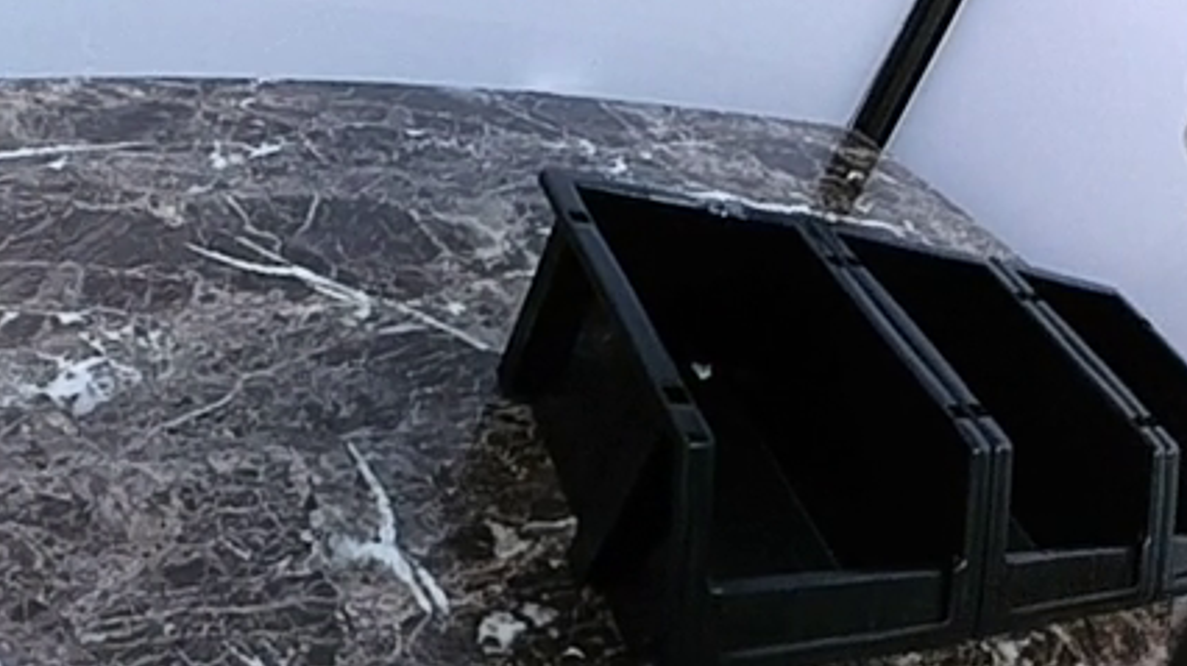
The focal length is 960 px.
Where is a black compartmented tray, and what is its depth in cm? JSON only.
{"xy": [776, 477], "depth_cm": 37.6}
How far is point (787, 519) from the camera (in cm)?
35.7
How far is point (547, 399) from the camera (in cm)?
34.8
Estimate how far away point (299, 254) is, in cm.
37.7
